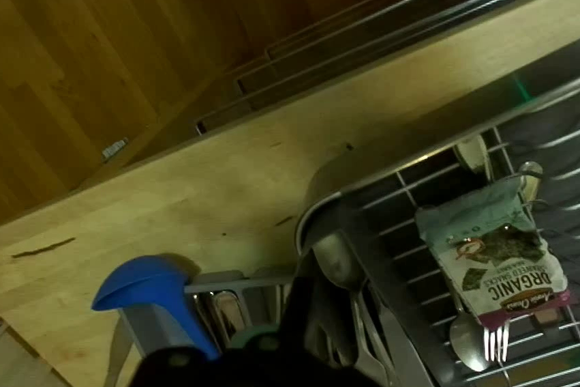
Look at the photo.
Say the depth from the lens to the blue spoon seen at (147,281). 47.6 centimeters
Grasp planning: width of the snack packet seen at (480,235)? 8.2 centimeters
